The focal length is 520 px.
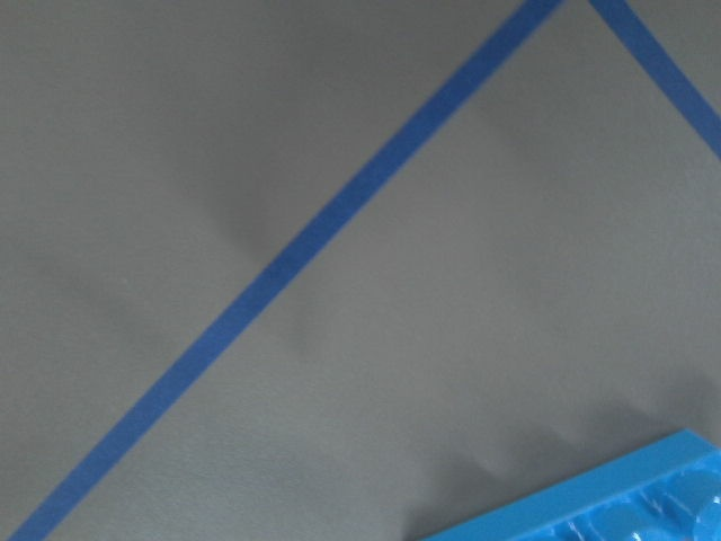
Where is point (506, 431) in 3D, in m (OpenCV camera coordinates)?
(0.058, 0.063, 0.211)

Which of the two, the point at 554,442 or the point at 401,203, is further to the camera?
the point at 554,442

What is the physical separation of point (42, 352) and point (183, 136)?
0.094 meters

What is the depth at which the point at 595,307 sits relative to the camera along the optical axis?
206 mm

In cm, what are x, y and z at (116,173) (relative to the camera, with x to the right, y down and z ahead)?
(-8.5, -3.5, 18.2)

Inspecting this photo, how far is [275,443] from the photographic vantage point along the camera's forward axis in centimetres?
20.3

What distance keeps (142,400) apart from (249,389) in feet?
0.131

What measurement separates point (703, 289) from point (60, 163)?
0.246m

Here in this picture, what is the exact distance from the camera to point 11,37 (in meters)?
0.172

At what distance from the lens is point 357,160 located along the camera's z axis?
189 millimetres

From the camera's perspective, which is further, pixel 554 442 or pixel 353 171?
pixel 554 442

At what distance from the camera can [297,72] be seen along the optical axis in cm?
18.3

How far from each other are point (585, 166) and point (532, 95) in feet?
0.110

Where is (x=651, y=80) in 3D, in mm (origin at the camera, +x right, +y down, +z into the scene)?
(109, -72, 196)

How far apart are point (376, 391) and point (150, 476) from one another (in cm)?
9.3

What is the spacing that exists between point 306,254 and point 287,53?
70 millimetres

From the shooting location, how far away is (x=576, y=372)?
209 mm

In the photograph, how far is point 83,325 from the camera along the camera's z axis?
19.0 cm

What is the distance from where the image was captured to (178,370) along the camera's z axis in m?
0.196

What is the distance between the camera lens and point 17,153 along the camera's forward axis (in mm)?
178

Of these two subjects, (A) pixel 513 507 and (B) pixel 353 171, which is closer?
(B) pixel 353 171
